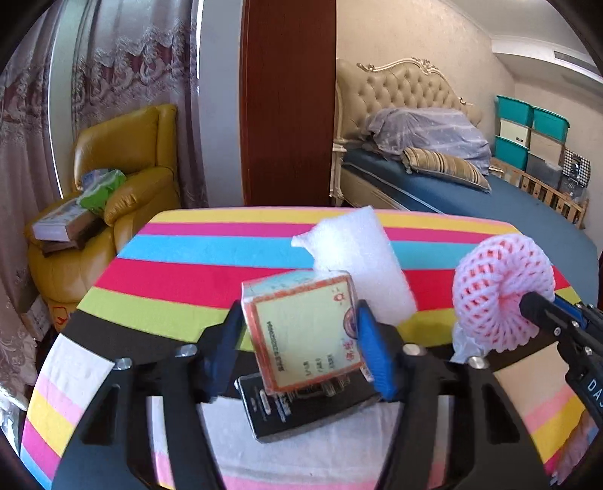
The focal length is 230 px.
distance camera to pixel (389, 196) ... 1.302m
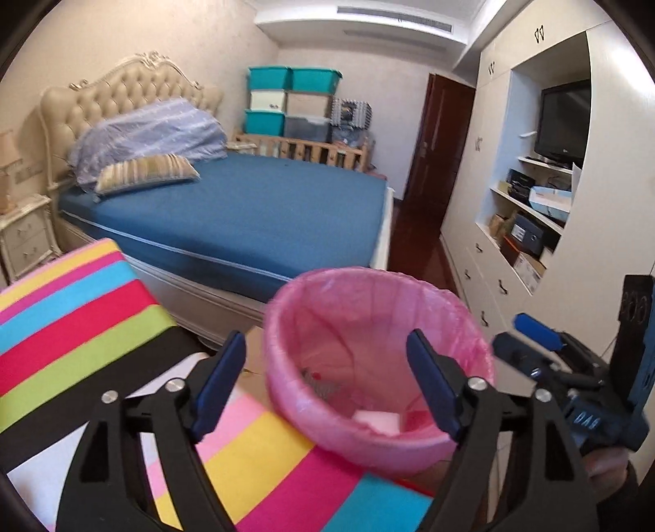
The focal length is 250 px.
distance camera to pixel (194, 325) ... 0.775m
